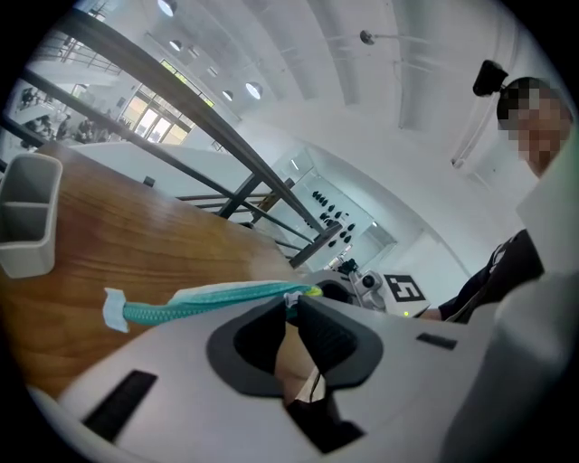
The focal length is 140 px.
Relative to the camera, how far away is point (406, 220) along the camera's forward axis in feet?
6.724

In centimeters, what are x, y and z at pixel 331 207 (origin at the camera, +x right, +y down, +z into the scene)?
(132.4, -70.9, 419.8)

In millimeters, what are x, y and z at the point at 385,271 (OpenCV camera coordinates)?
(148, 65, 180)

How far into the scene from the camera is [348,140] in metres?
2.294

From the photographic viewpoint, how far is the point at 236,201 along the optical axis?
0.693 meters

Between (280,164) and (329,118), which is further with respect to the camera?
(280,164)

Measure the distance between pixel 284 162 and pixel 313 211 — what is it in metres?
1.792

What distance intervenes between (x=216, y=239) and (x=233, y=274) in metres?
0.132

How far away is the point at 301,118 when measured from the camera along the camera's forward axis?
3.106m

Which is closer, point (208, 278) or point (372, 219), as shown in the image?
point (208, 278)

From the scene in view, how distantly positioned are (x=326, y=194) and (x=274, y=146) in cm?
223.6

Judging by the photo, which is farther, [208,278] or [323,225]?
[323,225]

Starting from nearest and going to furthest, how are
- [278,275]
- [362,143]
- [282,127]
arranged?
[278,275] → [362,143] → [282,127]

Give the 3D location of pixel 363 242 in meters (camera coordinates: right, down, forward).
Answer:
(2.830, 0.505, 4.883)

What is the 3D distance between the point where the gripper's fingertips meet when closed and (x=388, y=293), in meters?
0.128

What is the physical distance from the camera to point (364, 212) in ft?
12.268

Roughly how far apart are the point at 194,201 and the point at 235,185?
741 mm

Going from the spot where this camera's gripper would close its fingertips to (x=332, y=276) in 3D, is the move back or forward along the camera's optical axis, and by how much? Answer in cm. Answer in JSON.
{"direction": "forward", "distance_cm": 7.8}

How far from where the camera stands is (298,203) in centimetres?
100.2

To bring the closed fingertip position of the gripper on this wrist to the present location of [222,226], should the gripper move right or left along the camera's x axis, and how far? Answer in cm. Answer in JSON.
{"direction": "left", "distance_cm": 26.2}

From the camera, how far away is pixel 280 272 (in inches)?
23.02

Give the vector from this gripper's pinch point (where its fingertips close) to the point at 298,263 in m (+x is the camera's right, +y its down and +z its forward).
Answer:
(0.116, 0.461, 1.917)

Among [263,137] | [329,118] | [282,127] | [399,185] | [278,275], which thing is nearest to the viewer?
[278,275]

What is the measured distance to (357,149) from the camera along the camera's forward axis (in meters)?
2.162

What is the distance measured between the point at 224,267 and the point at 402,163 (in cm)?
275.3

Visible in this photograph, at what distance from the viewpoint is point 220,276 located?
310 mm

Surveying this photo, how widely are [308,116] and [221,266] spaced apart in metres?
4.197
